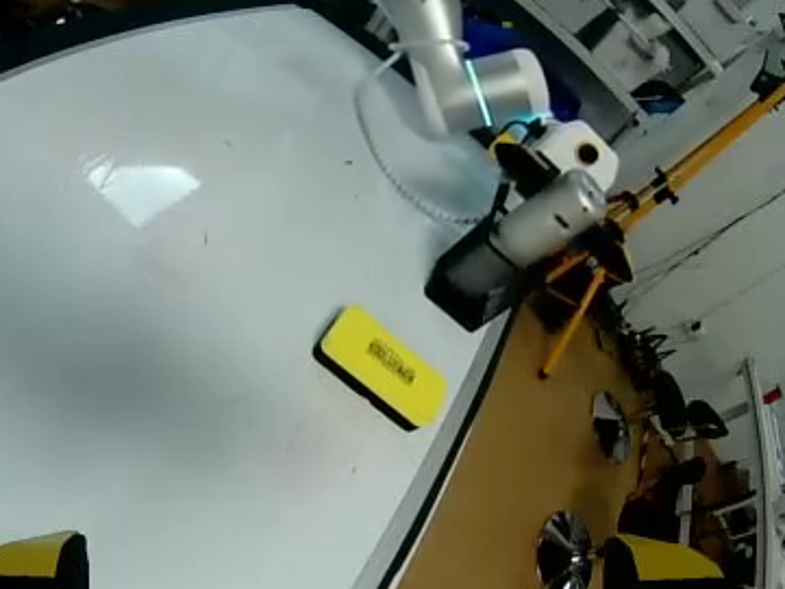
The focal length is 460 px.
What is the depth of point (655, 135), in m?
1.68
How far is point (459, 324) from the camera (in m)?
0.47
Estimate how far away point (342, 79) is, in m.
0.59
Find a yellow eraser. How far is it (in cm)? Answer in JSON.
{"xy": [381, 366], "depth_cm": 35.9}
